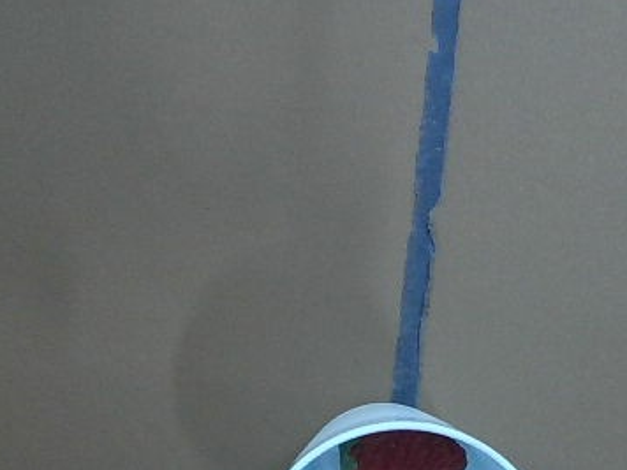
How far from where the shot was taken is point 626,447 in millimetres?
278

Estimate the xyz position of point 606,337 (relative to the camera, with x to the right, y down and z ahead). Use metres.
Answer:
(0.102, 0.035, 0.279)

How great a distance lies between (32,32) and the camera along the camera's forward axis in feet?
0.94

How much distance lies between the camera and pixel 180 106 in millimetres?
284

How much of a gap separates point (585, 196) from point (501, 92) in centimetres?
4.6

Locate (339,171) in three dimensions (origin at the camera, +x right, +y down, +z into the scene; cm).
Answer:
(0.9, -2.2, 28.2)

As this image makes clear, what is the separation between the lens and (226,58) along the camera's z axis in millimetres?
284

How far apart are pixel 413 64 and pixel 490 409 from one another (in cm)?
12.2

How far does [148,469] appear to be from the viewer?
282mm

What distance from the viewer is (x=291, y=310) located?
282mm

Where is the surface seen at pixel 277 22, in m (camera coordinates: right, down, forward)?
(-0.012, -0.073, 0.284)

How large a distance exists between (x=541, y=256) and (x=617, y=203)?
32mm

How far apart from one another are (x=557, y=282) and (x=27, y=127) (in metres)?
0.19

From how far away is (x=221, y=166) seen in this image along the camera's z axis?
0.28m

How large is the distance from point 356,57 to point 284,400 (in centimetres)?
12.1

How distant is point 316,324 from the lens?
11.08 inches

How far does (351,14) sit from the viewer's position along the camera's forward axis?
283 mm

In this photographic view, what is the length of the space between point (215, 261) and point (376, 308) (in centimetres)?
5.7
